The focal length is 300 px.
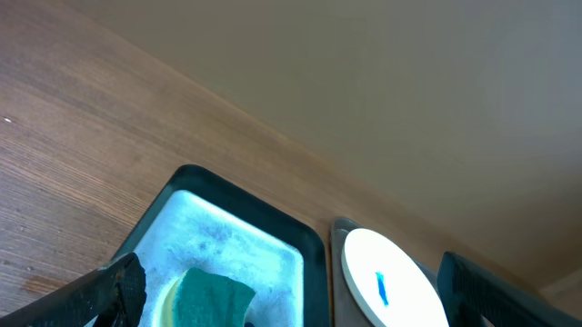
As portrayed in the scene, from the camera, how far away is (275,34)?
53.7 cm

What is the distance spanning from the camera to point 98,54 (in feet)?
1.463

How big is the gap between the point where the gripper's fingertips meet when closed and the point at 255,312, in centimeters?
20.4

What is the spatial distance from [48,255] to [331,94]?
507 mm

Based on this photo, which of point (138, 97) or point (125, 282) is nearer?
point (125, 282)

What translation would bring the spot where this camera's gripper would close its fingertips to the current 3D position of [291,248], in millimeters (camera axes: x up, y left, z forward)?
(-67, -1, 259)

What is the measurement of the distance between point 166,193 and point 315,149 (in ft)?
1.335

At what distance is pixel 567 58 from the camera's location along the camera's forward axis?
1.836ft

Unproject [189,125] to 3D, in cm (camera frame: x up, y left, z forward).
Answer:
(5.8, 15.4, 44.7)

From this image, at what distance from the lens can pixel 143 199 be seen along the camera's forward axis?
296mm

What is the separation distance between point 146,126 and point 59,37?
19.7 centimetres

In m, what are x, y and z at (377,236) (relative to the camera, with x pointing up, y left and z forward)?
(-0.118, -0.140, 0.480)

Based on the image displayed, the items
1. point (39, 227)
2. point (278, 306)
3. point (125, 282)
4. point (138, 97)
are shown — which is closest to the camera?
point (125, 282)

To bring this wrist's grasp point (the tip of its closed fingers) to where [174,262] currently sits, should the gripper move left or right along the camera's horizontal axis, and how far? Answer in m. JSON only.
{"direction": "left", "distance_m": 0.103}

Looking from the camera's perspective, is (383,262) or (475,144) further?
(475,144)

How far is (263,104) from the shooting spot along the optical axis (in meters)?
0.606

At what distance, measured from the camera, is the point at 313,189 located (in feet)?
1.727

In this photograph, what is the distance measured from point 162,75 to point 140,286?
1.620ft

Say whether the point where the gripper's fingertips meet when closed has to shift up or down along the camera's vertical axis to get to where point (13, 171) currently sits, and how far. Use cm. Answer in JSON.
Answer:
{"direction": "up", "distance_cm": 2.8}

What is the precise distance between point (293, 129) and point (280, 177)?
17.6 cm

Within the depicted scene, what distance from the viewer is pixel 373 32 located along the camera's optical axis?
536mm

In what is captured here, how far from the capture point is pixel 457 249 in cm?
74.7

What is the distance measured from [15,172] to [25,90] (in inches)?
4.86

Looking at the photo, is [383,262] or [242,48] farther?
[242,48]

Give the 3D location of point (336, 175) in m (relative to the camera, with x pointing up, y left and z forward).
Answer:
(-0.025, -0.095, 0.635)

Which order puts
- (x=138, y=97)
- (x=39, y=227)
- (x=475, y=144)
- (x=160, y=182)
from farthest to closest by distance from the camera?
(x=475, y=144) → (x=138, y=97) → (x=160, y=182) → (x=39, y=227)

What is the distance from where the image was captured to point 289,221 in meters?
0.348
